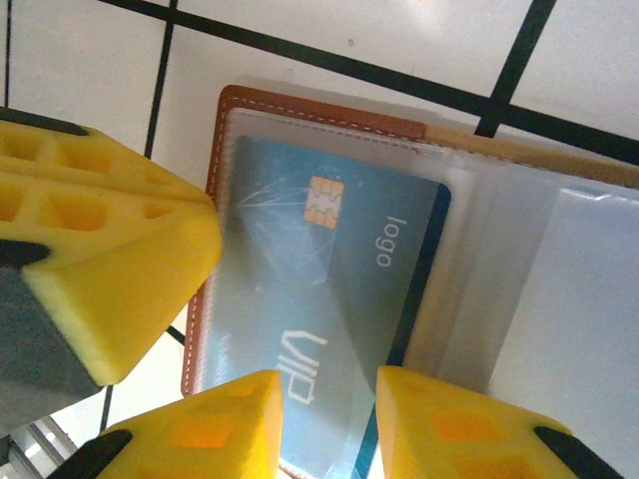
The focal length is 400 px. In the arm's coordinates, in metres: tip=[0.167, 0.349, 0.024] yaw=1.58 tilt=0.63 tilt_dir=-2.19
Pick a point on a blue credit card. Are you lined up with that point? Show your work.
Blue credit card: at (331, 237)
Spot straight below the gripper: (338, 380)
Error right in the picture ≈ -0.001 m
Error up in the picture ≈ 0.035 m
Picture right, in the arm's axes = (cos(yaw), sin(yaw)) = (cos(1.58), sin(1.58)) = (-0.009, 1.000)
Picture up, in the arm's axes = (-sin(yaw), cos(yaw)) = (-1.000, -0.009)
Move = error right * picture right + error up * picture up = -0.001 * (-0.009, 1.000) + 0.035 * (-1.000, -0.009) = (-0.035, -0.001) m
Target = tip + move = (0.167, 0.349) + (-0.035, -0.001) = (0.132, 0.348) m
Length of the move = sqrt((-0.035)^2 + (-0.001)^2) = 0.035 m
Lined up (within 0.02 m)? 0.035 >= 0.02, so no
